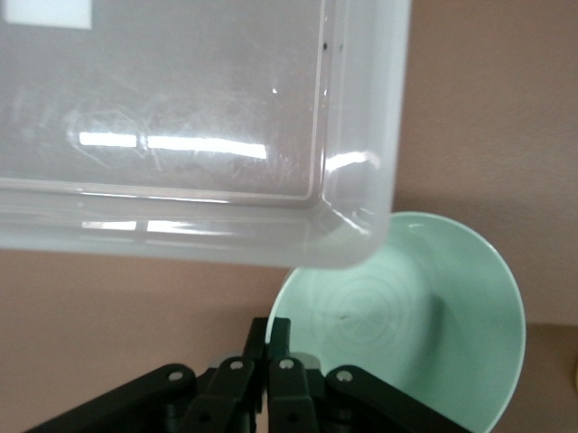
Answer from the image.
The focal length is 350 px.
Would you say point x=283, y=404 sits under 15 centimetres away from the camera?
yes

